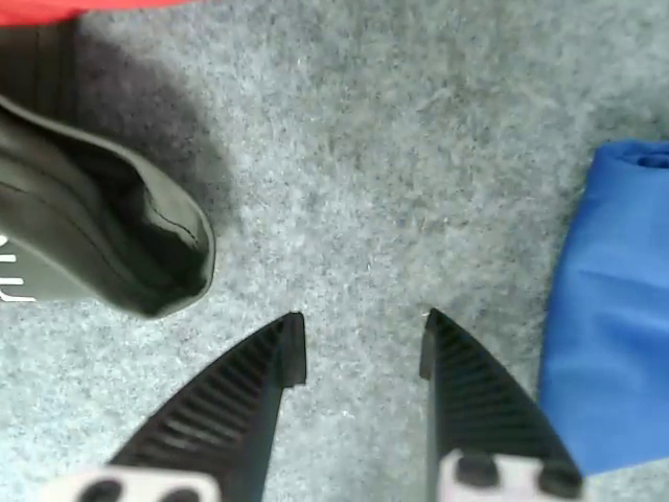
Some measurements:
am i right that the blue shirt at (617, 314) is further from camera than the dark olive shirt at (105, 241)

yep

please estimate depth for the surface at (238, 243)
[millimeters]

That's 169 mm.

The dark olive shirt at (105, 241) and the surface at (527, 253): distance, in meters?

Roughly 0.141 m.

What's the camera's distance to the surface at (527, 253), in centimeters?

It's roughly 17.2 cm from the lens.

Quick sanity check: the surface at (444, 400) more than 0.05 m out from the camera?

yep

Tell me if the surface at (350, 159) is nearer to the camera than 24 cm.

yep

